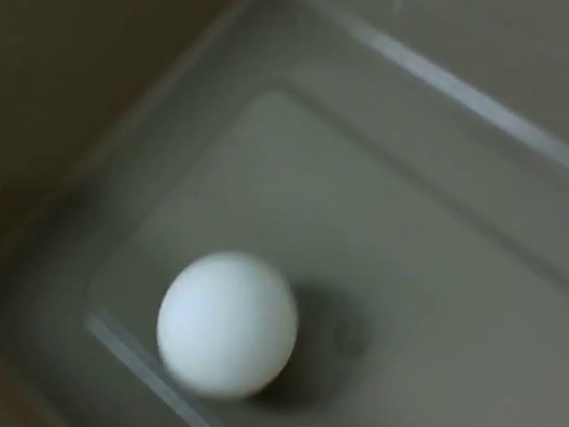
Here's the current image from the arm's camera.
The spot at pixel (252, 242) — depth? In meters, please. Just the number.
0.319
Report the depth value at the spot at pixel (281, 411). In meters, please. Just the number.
0.291
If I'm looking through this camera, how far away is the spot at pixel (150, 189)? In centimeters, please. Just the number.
33.9
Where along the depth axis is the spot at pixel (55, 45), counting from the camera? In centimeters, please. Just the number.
32.5
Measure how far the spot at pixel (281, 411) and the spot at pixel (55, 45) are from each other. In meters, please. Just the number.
0.140
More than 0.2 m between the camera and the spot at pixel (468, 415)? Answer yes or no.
yes
